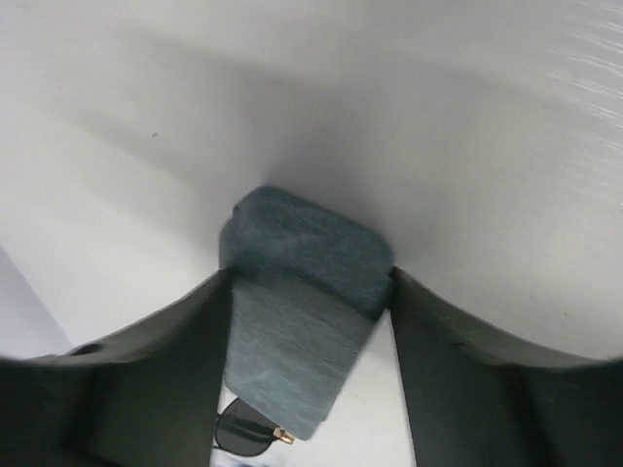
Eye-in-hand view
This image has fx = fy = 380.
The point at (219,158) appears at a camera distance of 17.5 cm.
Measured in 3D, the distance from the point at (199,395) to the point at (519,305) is 12.0 cm.
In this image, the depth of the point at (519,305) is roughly 14.5 cm.
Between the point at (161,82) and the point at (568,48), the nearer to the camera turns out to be the point at (568,48).
